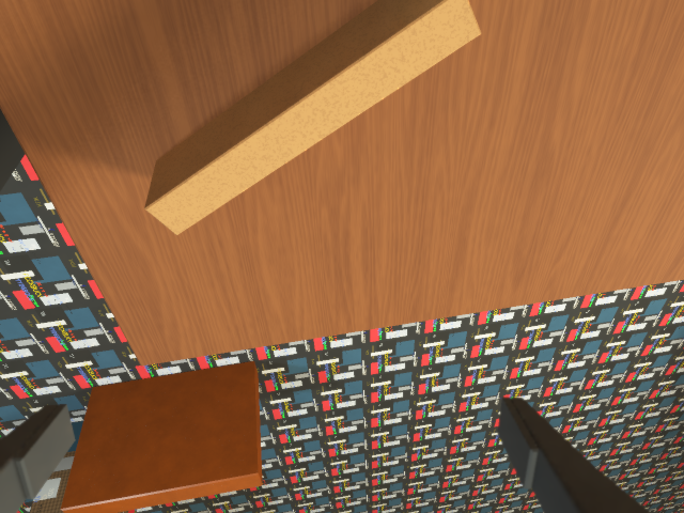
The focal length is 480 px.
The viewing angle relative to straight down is 42 deg.
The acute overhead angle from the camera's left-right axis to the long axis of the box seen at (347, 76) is 32 deg.
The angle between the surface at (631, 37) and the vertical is 90 deg.
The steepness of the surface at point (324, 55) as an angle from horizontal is 90 deg.
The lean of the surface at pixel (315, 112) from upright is 90 deg.
